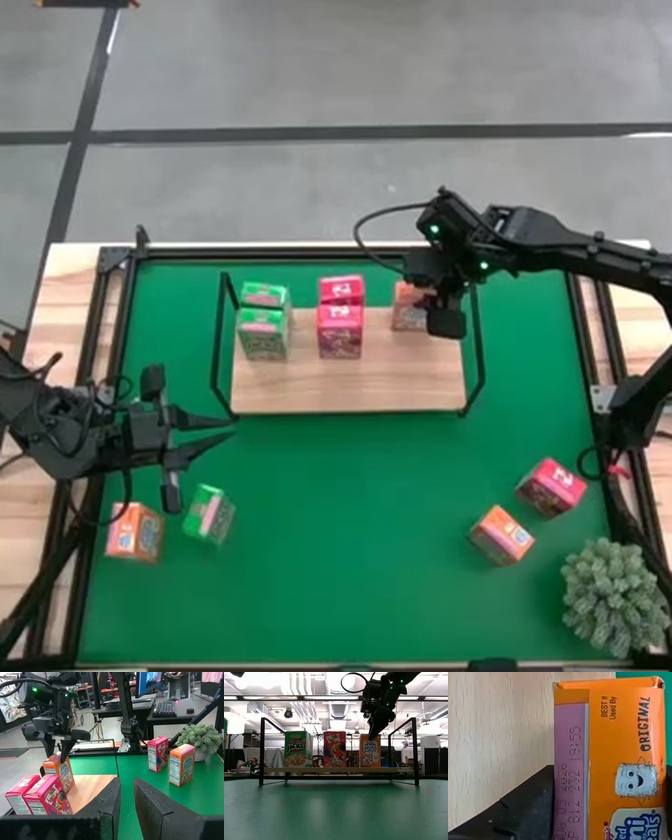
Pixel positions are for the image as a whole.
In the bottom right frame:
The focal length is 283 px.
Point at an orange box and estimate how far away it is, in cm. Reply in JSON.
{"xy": [611, 777], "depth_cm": 9.1}
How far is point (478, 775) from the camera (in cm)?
20.5
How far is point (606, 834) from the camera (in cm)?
9.0
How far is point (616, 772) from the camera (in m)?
0.091
